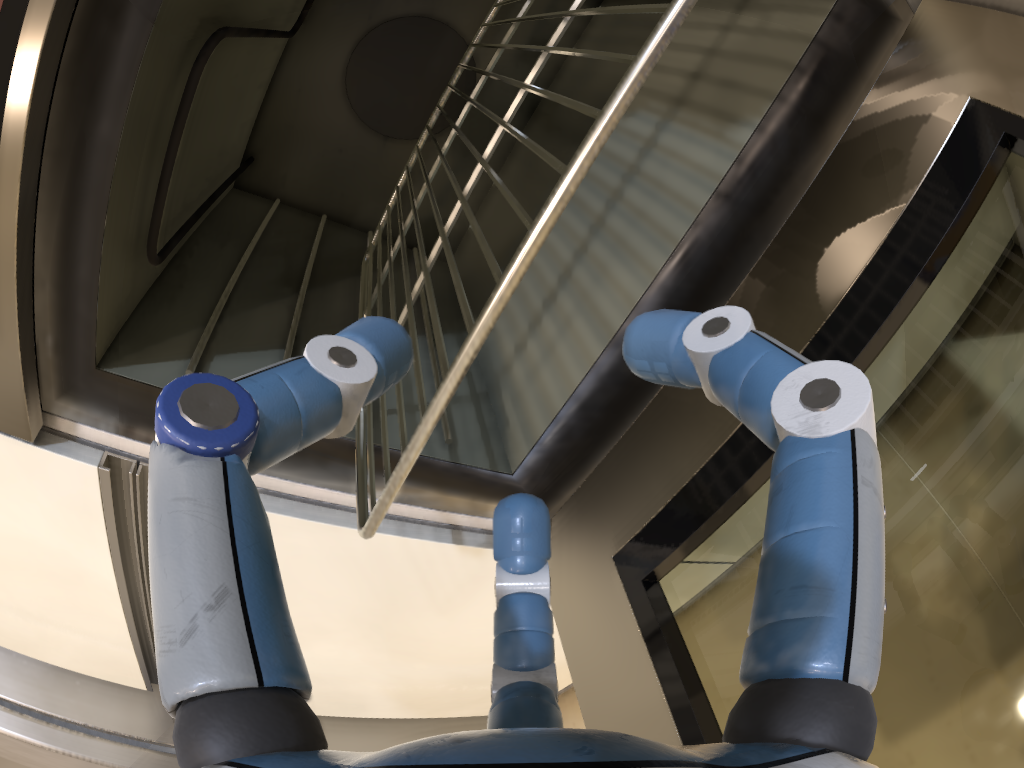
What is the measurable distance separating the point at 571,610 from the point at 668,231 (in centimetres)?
31.0

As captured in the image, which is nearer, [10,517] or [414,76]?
[10,517]

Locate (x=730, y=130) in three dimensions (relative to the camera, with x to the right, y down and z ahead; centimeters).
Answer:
(14.9, -17.3, 29.0)

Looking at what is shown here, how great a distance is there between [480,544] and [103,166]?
0.42 m

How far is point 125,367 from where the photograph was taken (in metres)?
0.28

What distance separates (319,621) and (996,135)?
703mm

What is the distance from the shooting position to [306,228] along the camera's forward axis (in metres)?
0.59

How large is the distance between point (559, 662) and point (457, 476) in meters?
0.50

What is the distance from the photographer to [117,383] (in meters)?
0.27

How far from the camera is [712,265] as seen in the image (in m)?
0.33

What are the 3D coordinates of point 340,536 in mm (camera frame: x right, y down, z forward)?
(-143, 127, 388)

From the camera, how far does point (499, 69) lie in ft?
1.86

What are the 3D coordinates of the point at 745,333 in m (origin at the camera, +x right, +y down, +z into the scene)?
(0.047, -0.010, 0.094)

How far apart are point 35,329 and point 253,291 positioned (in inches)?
8.67

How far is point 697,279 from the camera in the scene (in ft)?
1.10

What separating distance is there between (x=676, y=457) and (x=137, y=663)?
2.460 feet

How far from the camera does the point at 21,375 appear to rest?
0.22m

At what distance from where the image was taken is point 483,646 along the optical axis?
600 millimetres

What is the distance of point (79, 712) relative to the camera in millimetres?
480

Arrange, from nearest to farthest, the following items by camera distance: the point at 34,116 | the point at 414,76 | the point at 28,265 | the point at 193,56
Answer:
the point at 34,116 → the point at 28,265 → the point at 193,56 → the point at 414,76

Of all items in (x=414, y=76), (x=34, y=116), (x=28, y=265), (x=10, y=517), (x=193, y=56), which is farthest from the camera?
(x=414, y=76)

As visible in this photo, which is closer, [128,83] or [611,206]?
[128,83]

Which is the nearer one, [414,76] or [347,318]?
[347,318]
